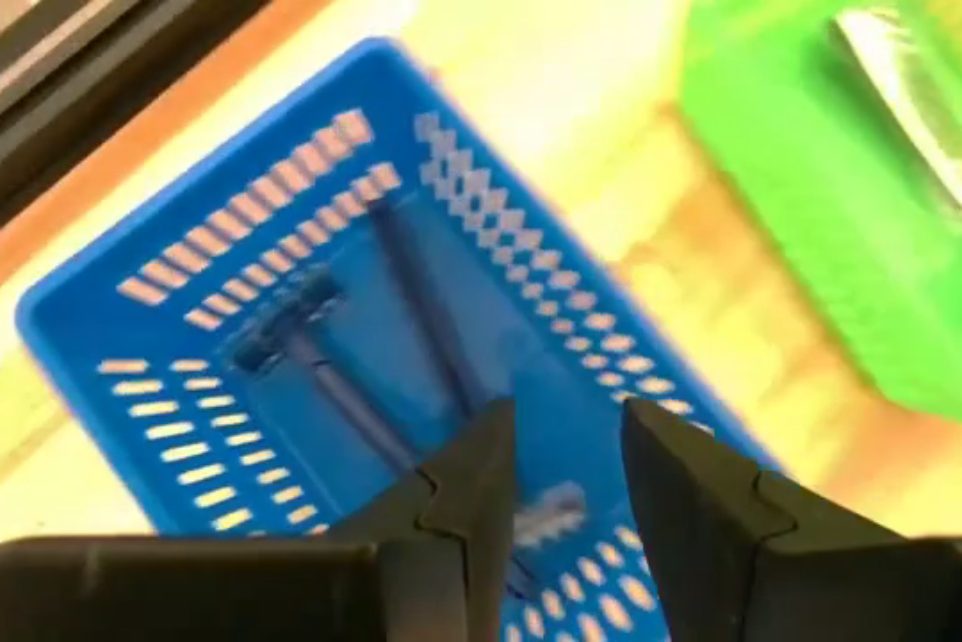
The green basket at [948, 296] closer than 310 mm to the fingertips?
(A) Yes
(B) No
A
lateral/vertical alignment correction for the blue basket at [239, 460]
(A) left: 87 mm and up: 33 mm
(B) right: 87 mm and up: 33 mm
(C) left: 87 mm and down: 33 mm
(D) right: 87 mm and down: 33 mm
C
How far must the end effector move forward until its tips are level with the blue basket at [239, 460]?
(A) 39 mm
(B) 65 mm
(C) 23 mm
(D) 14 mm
A
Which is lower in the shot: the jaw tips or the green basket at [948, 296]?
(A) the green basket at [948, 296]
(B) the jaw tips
B
